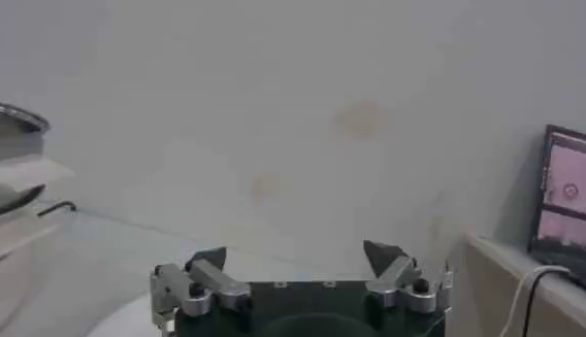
The distance between the lens and the point at column 379, row 120 is 62.5 cm.
The Euclidean distance from the point at column 54, row 91 to the point at column 54, row 67 measures 4.3 cm.
The z-distance from the camera to the point at column 110, row 101 is 61.4 cm.
The point at column 54, row 67 is at a depth of 61.7 cm.
The distance from the camera to the point at column 32, row 88 comes out to 62.6 cm.
